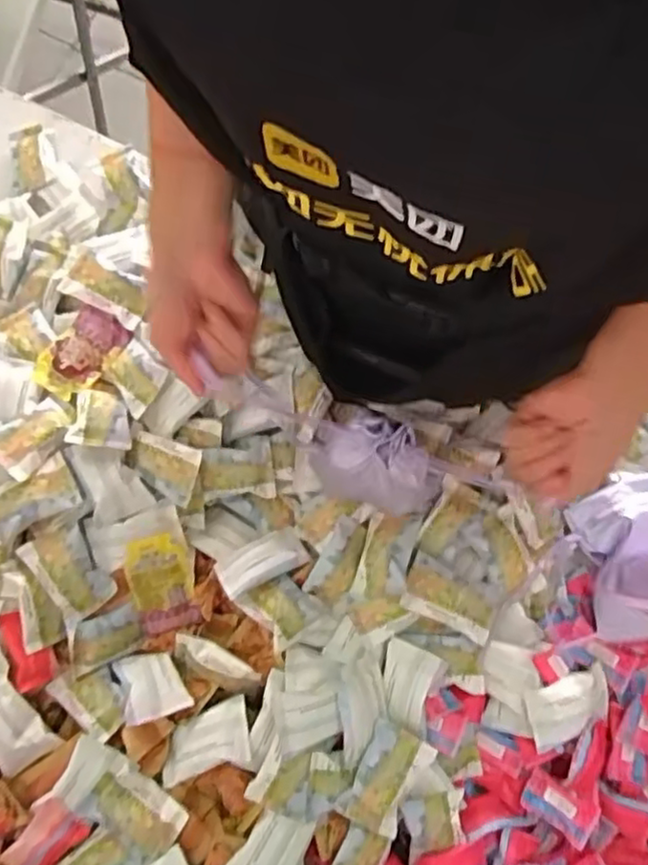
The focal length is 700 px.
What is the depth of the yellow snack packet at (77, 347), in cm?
61.6
